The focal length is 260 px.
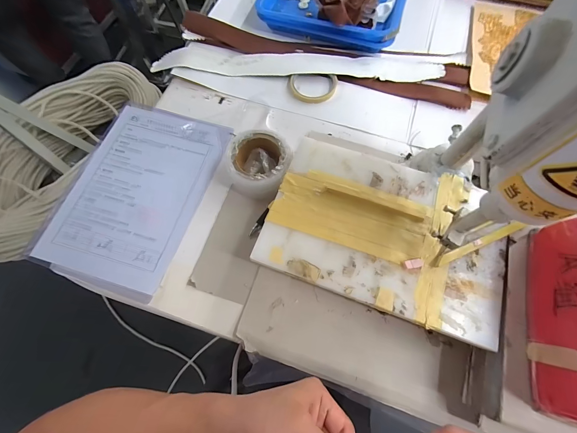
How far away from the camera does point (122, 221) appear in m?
0.415

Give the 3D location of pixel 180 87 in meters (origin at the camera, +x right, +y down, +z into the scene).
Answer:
(-0.206, -0.246, 0.505)

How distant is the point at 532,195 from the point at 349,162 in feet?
0.735

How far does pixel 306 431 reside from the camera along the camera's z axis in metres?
0.225

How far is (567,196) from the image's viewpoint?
16.5 centimetres

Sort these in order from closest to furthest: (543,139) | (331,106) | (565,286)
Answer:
(543,139) → (565,286) → (331,106)

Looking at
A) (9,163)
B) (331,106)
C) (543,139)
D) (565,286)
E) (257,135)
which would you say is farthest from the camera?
(9,163)

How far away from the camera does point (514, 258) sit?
0.326 m

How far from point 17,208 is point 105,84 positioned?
399mm

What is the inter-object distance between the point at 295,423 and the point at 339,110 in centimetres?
45.8

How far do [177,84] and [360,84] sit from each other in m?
0.350

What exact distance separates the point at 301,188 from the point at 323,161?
0.055 metres

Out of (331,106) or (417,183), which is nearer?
(417,183)

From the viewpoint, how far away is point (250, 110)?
1.575 feet

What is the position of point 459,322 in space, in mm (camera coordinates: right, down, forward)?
(196, 121, 302)

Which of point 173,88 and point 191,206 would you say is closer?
point 191,206

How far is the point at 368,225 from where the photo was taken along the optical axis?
1.128 ft

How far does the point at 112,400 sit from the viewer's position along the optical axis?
0.280 m

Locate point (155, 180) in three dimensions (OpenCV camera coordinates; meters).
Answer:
(-0.222, -0.060, 0.443)

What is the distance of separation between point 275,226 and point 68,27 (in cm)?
130.6

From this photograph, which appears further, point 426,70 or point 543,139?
point 426,70

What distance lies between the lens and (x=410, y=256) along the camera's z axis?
330mm

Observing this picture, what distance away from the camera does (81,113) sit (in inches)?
30.28
